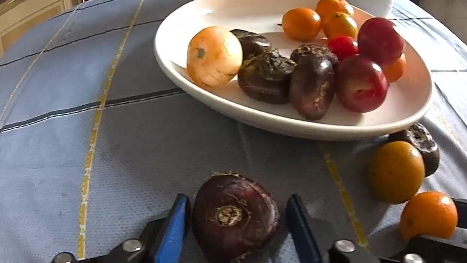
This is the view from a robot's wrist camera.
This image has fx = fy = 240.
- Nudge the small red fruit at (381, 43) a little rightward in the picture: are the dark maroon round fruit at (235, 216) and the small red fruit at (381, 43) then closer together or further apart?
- further apart
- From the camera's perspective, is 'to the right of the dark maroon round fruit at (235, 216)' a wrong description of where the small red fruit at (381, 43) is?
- no
